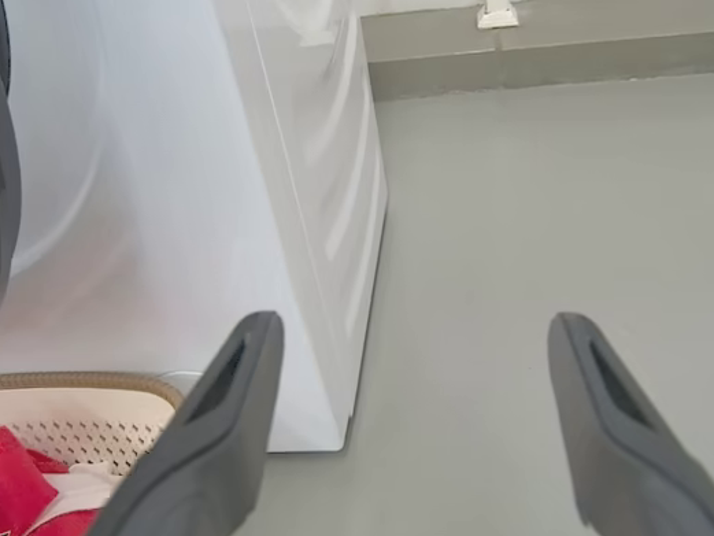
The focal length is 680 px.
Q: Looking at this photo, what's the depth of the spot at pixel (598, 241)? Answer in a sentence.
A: The spot at pixel (598, 241) has a depth from the camera of 83.5 centimeters.
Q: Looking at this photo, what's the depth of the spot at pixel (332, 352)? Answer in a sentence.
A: The spot at pixel (332, 352) has a depth from the camera of 59.6 centimeters.
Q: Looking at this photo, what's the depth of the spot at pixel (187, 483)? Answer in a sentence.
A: The spot at pixel (187, 483) has a depth from the camera of 7.7 centimeters.
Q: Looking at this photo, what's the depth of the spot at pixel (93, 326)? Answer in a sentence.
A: The spot at pixel (93, 326) has a depth from the camera of 54.1 centimeters.
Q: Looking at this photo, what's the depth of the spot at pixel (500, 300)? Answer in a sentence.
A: The spot at pixel (500, 300) has a depth from the camera of 78.1 centimeters.
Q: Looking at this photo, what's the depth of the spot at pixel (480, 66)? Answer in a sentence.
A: The spot at pixel (480, 66) has a depth from the camera of 120.4 centimeters.
